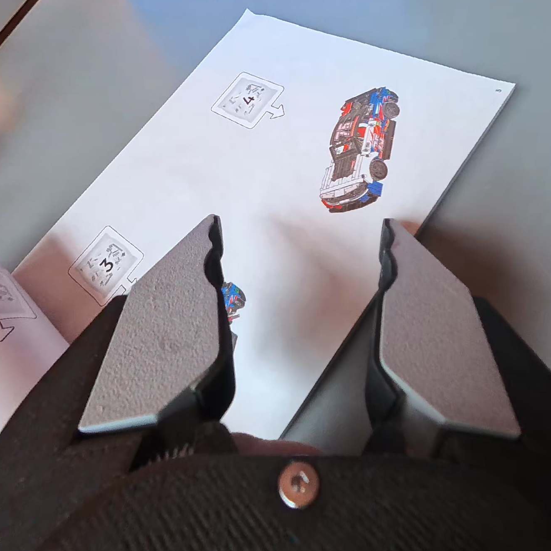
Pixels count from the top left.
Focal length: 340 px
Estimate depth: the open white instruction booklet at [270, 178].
7.4 inches.
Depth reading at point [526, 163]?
5.8 inches.
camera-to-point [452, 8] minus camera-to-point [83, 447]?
4.8 inches.
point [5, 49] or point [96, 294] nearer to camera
Point [96, 294].
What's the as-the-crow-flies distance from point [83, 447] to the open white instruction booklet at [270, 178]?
6.0 inches.
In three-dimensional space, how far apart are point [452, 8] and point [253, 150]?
6.0 inches.
